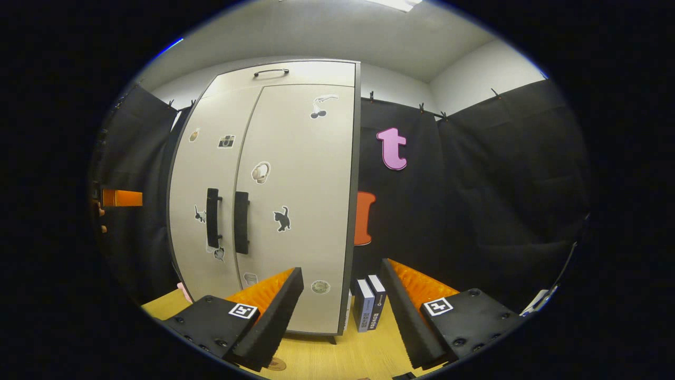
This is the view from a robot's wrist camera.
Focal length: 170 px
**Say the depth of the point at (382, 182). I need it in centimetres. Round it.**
Approximately 96 centimetres.

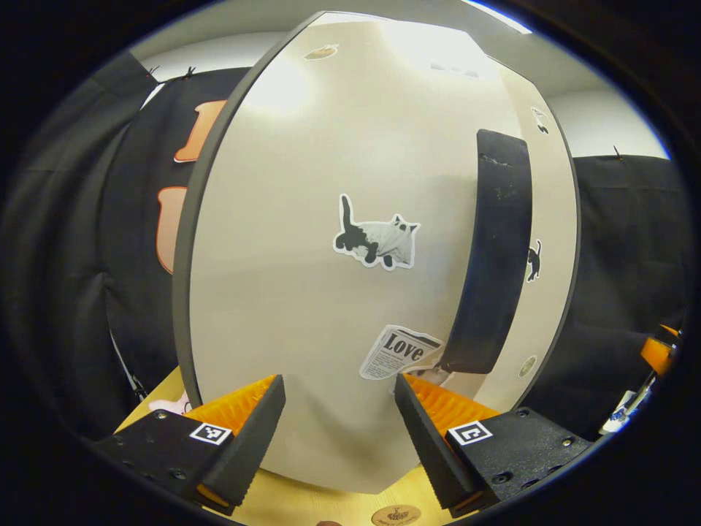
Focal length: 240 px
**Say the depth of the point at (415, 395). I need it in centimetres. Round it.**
Approximately 11 centimetres.

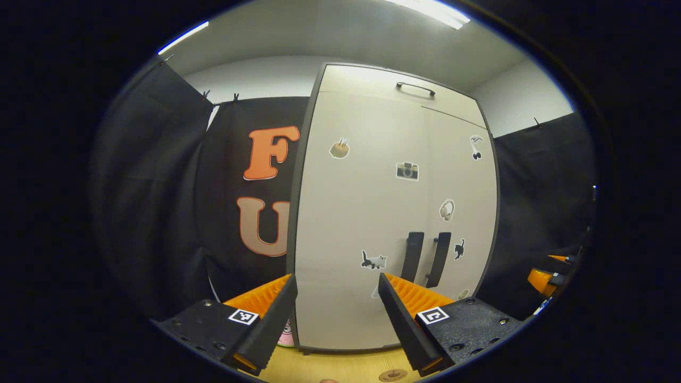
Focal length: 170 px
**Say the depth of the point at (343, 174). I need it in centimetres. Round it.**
Approximately 34 centimetres.

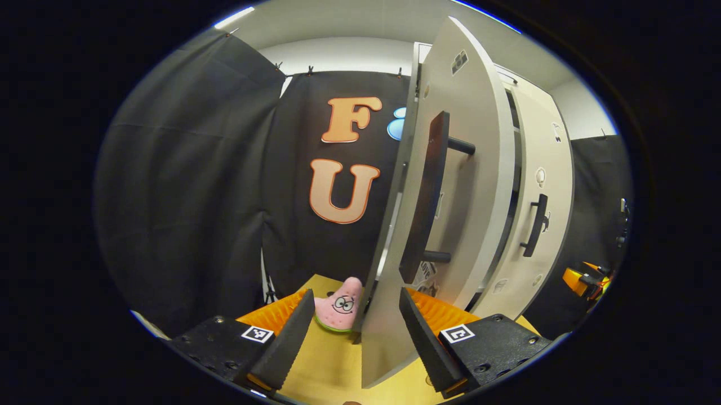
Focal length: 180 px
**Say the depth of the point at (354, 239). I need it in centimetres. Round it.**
Approximately 79 centimetres.

